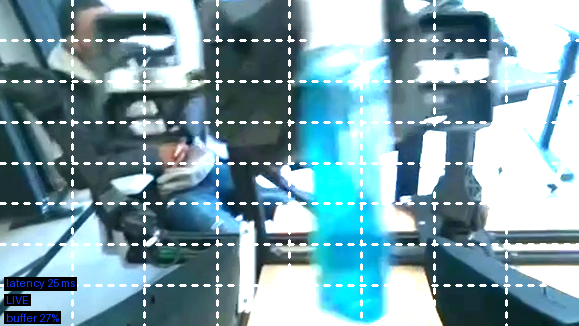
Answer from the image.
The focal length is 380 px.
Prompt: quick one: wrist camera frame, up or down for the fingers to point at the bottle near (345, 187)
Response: up

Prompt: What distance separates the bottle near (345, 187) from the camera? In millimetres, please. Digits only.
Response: 101

